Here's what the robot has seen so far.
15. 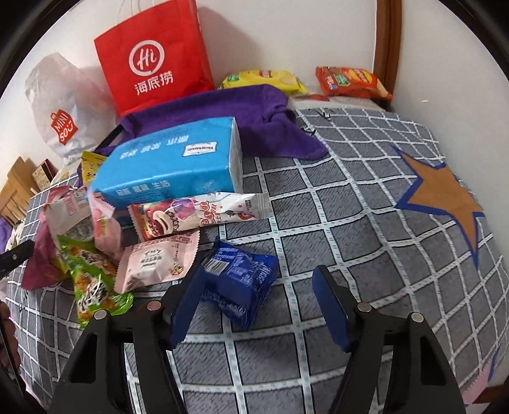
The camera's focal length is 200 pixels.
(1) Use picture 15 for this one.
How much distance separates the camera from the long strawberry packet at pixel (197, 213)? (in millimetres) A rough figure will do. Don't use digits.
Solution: one hundred forty-six millimetres
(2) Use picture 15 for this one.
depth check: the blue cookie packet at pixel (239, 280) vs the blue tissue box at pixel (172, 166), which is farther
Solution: the blue tissue box
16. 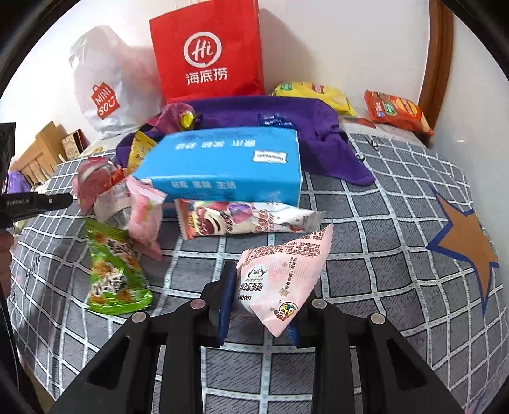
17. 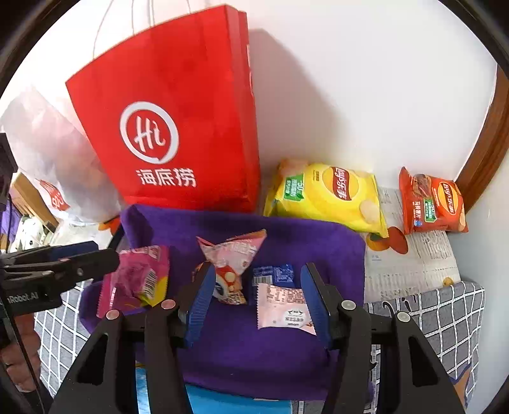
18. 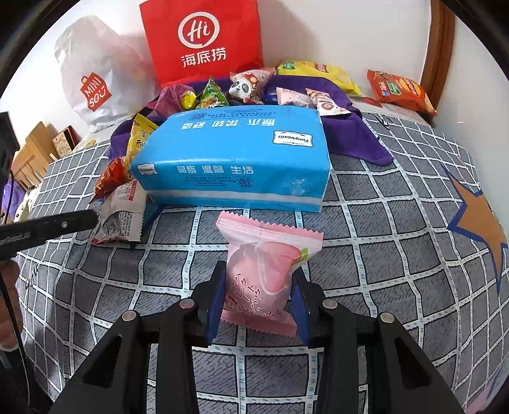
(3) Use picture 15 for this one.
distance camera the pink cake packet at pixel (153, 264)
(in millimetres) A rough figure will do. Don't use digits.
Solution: one hundred twenty-five millimetres
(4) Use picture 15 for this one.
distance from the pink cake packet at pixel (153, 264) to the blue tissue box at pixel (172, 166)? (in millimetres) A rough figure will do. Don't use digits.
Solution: seventy-five millimetres
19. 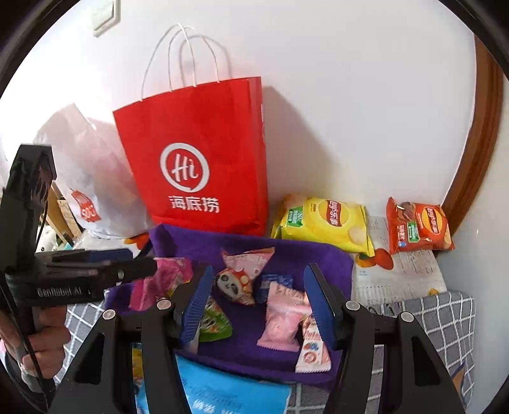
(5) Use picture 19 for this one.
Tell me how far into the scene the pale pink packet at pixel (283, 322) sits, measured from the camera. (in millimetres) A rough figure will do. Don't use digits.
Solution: two hundred ten millimetres
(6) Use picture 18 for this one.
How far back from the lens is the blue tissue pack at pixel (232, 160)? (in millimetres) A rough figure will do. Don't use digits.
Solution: one hundred twenty-two millimetres
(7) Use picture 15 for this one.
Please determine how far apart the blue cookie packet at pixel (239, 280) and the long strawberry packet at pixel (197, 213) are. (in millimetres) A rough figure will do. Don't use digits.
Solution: sixty-three millimetres
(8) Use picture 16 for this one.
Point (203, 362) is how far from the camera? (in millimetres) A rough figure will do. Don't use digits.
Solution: one hundred millimetres
